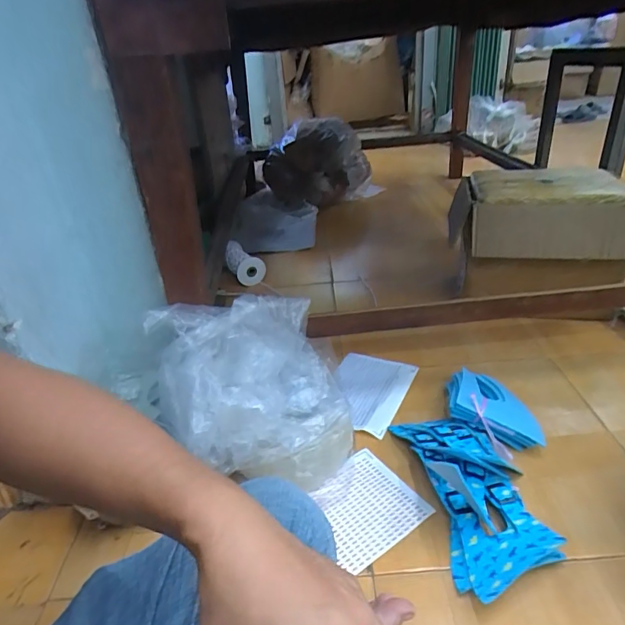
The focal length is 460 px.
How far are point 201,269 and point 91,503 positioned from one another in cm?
44.4

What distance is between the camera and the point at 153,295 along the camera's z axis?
71.3 centimetres

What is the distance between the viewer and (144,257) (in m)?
0.697

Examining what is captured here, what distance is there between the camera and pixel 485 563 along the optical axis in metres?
0.536

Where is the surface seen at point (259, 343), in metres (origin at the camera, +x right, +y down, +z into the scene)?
(-0.076, 0.045, 0.653)

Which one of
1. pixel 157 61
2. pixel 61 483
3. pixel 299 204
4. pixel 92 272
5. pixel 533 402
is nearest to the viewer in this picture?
pixel 61 483

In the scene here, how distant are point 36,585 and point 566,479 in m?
0.731

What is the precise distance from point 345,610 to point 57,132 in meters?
0.649

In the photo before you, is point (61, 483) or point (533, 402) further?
point (533, 402)

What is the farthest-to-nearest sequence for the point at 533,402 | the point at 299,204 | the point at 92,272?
the point at 299,204 > the point at 533,402 > the point at 92,272

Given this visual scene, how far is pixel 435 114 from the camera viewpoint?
266.2 centimetres

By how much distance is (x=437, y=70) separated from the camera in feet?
7.321

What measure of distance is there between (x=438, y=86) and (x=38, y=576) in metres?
2.534

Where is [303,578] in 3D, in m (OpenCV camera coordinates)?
(-0.004, 0.128, 0.219)

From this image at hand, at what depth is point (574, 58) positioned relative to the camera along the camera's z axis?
4.029 ft

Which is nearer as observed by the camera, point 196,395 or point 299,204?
point 196,395

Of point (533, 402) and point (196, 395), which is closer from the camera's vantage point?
point (196, 395)

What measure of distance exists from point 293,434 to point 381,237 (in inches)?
38.12

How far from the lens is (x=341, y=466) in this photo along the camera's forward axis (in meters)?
0.697

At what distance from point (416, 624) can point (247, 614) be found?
1.285 ft

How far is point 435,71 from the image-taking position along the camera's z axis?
2261 mm

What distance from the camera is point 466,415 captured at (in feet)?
2.301

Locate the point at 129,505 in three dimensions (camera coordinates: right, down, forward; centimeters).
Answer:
(-10.4, 11.0, 26.0)
